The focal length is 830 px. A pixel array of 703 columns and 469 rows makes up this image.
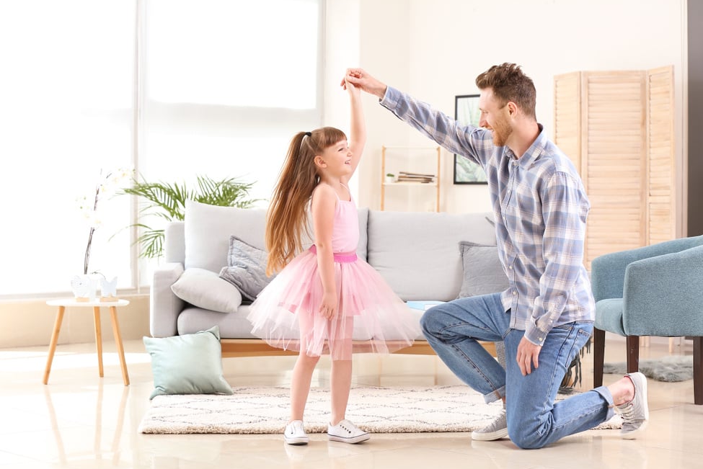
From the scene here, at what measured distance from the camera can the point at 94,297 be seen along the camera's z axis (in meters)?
4.27

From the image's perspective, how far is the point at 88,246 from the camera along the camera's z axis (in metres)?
4.42

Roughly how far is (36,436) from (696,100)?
201 inches

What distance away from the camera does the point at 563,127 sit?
6.36 meters

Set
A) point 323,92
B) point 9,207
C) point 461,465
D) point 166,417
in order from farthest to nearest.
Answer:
point 323,92
point 9,207
point 166,417
point 461,465

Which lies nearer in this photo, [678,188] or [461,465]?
[461,465]

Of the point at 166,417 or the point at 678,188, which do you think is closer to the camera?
the point at 166,417

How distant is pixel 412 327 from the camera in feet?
10.5

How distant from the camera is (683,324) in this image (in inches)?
145

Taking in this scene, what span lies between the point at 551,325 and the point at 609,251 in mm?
3701

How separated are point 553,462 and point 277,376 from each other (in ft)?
6.92

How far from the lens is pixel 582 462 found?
269 centimetres

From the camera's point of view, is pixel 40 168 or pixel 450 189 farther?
pixel 450 189

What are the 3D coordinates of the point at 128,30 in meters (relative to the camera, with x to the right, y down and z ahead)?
(-1.73, -1.59, 6.47)

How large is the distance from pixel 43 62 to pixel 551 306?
4.74 meters

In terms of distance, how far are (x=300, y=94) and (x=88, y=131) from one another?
190 cm

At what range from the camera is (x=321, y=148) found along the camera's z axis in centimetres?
295

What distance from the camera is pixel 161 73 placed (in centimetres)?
664

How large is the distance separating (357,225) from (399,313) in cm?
37

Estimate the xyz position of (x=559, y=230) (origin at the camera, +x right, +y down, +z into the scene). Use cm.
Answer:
(66, -1, 264)

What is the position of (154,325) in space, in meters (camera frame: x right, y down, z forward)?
(-0.91, 0.42, 3.84)

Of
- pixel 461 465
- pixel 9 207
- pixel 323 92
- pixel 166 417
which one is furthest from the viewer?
pixel 323 92

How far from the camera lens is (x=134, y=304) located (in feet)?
20.3
